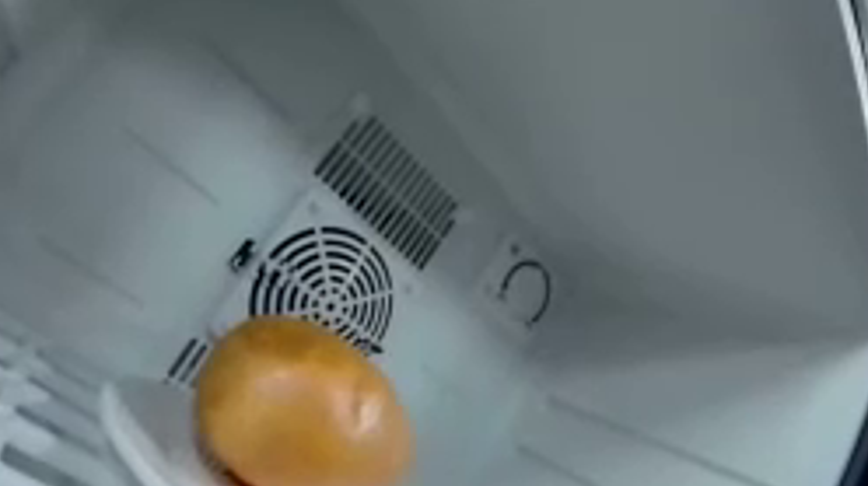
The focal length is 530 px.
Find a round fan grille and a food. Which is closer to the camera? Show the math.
Round fan grille: pixel (327, 274), depth ≈ 27.2 cm
Food: pixel (302, 417), depth ≈ 15.5 cm
Comparison: 15.5 < 27.2
Closer to the camera: food
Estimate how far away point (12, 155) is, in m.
0.182
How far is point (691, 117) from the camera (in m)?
0.199
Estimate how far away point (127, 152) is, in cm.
21.0
